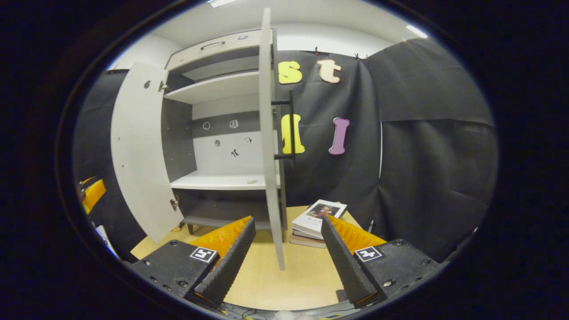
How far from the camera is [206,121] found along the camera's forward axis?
0.674m

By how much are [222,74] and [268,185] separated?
801 millimetres

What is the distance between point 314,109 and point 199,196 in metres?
0.993

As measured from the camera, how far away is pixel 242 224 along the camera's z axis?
4.87 inches

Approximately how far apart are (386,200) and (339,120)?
0.818 metres

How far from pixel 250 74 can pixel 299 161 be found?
718 millimetres

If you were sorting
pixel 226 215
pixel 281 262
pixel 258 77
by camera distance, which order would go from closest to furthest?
1. pixel 281 262
2. pixel 258 77
3. pixel 226 215

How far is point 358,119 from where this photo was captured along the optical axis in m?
0.922

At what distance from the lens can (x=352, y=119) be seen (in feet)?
3.032

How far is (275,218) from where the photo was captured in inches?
8.65

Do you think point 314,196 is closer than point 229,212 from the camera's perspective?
No

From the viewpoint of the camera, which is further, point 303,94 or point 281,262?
point 303,94

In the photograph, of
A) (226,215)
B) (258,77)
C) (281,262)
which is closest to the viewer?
(281,262)

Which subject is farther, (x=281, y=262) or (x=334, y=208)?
(x=334, y=208)

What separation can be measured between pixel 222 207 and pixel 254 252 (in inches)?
12.47

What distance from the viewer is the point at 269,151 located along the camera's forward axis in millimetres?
192

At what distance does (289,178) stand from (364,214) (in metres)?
0.803

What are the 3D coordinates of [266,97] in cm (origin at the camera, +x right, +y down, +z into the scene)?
(-2.4, -10.1, 17.3)

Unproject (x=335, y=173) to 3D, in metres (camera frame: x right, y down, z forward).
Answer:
(0.379, 0.083, 1.015)

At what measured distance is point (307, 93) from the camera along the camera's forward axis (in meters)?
0.899

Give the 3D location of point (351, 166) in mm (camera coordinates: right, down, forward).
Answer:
(510, 31, 997)

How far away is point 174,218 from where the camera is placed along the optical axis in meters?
0.439

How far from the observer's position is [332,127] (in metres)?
0.937
